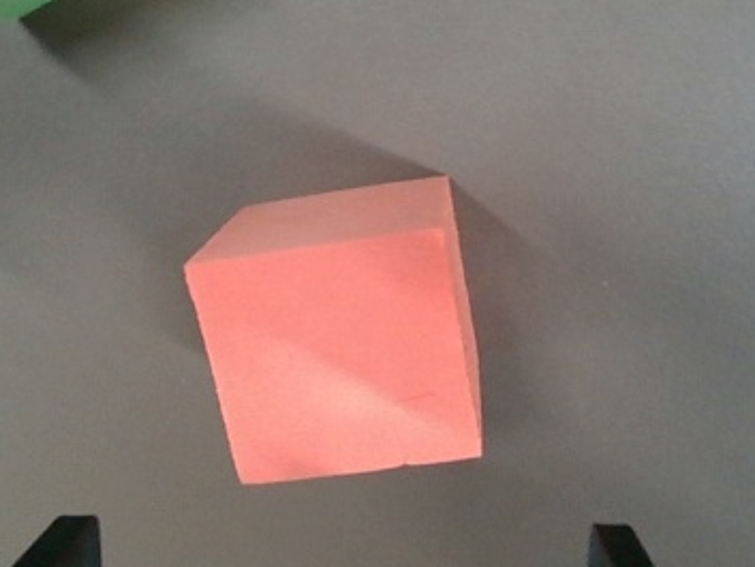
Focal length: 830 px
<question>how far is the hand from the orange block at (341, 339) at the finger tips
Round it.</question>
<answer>I estimate 2 inches.</answer>
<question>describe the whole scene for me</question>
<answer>The view looks down at a grey surface with a coral-pink cube near the middle, casting soft shadows. A bit of something green pokes in at the top left corner. Two dark gripper tips show at the bottom left and bottom right.</answer>
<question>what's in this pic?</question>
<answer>A coral-pink cube sits on a plain grey surface, with two dark gripper tips showing at the bottom edge.</answer>
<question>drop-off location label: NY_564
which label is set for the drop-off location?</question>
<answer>NY_564</answer>
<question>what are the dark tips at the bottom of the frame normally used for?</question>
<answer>gripping and picking things up</answer>
